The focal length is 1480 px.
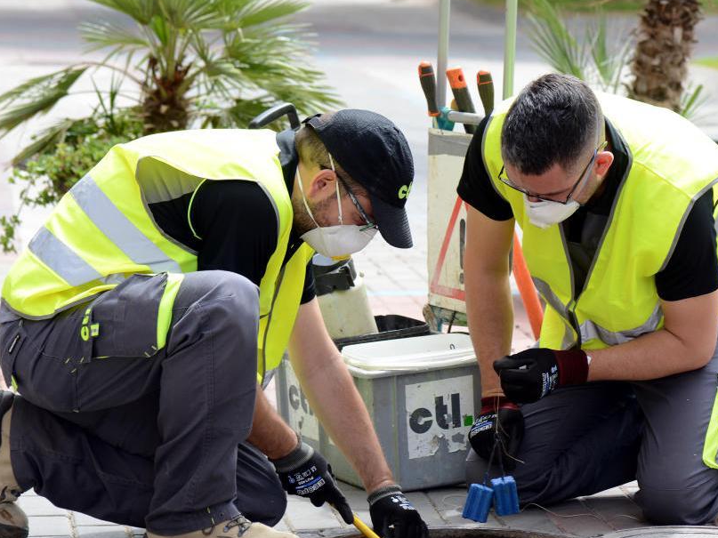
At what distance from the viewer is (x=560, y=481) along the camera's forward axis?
4.09 meters

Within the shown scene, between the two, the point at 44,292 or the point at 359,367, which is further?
the point at 359,367

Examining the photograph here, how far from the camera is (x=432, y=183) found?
5.38 meters

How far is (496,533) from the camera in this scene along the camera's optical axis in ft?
12.5

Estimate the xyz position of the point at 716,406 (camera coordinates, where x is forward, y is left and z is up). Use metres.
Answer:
(3.96, -0.97, -0.37)

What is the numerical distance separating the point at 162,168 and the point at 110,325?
381mm

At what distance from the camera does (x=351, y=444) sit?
147 inches

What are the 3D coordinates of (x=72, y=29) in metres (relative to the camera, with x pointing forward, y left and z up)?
(20.63, 3.96, 3.31)

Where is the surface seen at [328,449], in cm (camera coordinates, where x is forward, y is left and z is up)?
(429, 9, -52)

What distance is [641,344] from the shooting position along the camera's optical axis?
3.90 meters

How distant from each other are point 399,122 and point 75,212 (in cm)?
877

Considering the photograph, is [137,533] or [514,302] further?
[514,302]

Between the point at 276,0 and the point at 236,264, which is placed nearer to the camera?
the point at 236,264

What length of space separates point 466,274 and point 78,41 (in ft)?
50.6

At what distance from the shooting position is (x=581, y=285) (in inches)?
156

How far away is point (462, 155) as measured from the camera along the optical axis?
518cm

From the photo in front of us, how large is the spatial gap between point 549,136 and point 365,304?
4.25 feet

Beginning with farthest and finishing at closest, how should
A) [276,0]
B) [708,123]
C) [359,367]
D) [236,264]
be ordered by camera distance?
[708,123] → [276,0] → [359,367] → [236,264]

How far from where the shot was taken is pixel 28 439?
362 cm

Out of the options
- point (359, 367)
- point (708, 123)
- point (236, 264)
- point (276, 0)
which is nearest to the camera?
point (236, 264)

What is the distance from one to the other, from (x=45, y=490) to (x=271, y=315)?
2.27 feet

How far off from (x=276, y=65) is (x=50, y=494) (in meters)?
3.06

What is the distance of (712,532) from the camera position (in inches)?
144
